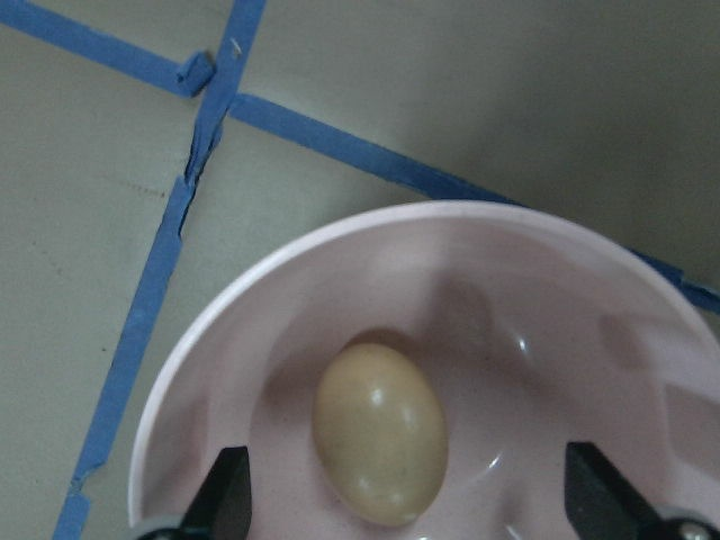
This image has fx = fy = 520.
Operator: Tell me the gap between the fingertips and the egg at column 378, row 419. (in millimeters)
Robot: Distance is 16 millimeters.
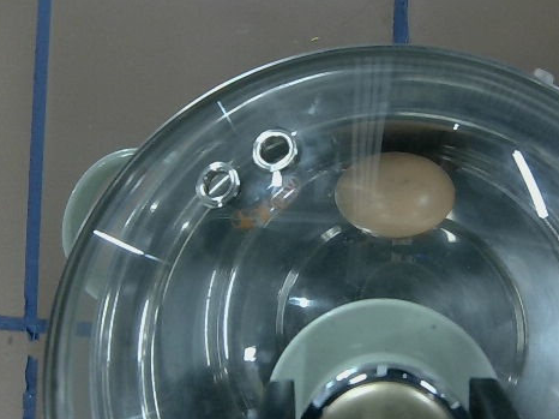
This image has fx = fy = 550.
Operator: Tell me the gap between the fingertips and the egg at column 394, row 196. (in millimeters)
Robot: Distance is 137 millimeters.
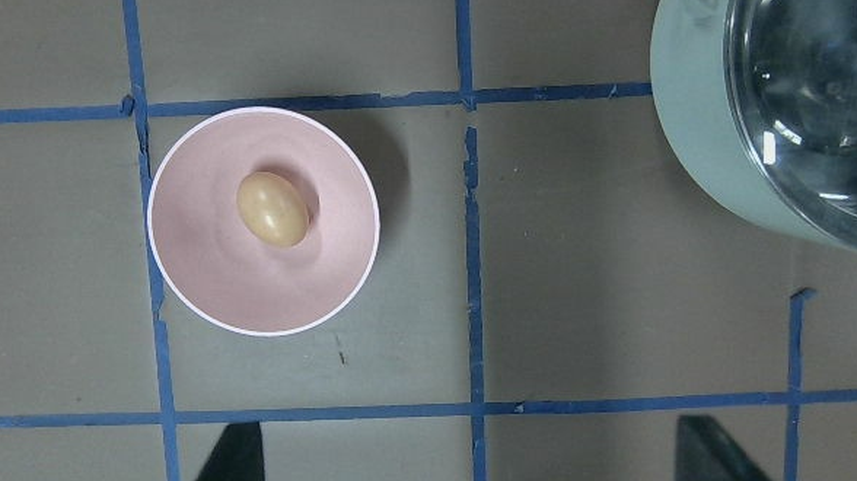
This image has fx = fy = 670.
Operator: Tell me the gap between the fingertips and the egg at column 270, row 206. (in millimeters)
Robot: Distance is 332 millimeters.
